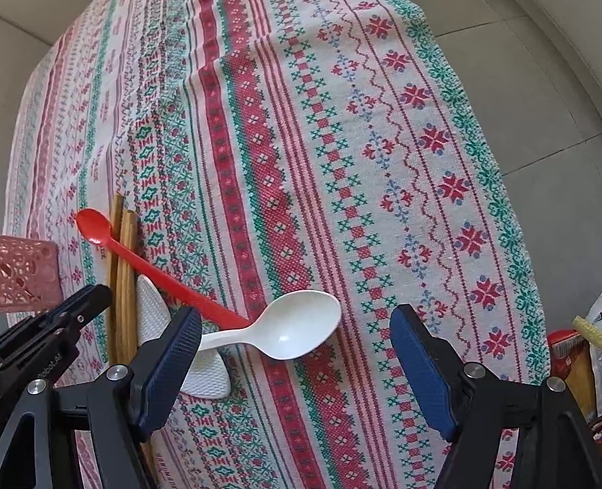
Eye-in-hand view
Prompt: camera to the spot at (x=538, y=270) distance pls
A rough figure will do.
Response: Roughly 38 centimetres.

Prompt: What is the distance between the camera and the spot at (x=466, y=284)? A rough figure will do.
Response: It's about 14 centimetres away.

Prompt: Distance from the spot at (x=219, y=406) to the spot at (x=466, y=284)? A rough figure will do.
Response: Around 17 centimetres.

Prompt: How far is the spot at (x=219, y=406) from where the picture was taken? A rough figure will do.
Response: 18 centimetres, roughly.

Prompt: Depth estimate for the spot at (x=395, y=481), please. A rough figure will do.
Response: It's roughly 14 centimetres from the lens.

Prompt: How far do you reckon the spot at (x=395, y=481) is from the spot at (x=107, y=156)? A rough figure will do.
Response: About 33 centimetres, straight-line.

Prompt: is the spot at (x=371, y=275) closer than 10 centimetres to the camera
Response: No

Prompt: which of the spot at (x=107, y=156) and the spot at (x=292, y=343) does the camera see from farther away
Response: The spot at (x=107, y=156), by depth.

